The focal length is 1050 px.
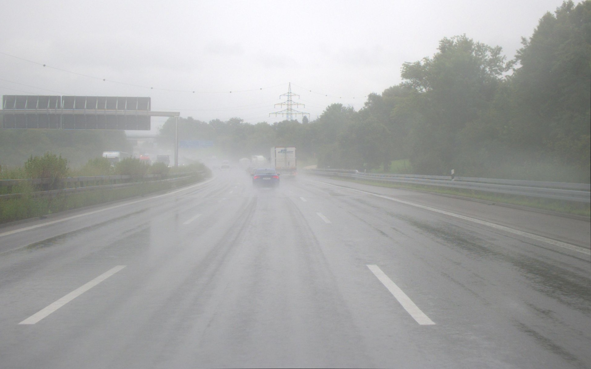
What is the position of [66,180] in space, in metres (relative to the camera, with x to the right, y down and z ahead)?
(-7.91, 0.01, 36.77)

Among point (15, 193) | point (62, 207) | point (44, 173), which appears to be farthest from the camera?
point (44, 173)

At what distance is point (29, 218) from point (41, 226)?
3.19 metres

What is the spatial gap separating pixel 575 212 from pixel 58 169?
17.5m

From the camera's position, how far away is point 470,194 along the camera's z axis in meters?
47.2

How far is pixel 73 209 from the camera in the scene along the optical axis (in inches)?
1419

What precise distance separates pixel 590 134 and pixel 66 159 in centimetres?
4088

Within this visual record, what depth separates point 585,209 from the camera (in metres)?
31.6

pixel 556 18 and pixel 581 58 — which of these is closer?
pixel 581 58

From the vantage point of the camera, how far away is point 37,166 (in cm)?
3629

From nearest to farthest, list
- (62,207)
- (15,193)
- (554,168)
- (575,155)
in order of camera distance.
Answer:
(15,193)
(62,207)
(554,168)
(575,155)

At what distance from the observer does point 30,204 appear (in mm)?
29841

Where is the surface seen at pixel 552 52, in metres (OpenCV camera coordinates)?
(19.00, -9.34, 77.30)

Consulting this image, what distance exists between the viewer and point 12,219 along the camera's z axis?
27.8m

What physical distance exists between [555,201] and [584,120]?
3393cm

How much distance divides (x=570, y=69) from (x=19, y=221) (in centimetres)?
5120

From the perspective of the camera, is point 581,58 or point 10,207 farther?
point 581,58

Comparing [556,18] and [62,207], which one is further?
[556,18]

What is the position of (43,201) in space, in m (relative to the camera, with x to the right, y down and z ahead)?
(-7.51, 0.63, 31.69)

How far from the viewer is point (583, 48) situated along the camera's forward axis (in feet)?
238

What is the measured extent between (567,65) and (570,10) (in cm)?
856

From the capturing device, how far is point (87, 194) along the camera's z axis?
3959 centimetres

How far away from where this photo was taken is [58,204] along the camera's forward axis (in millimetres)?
33544
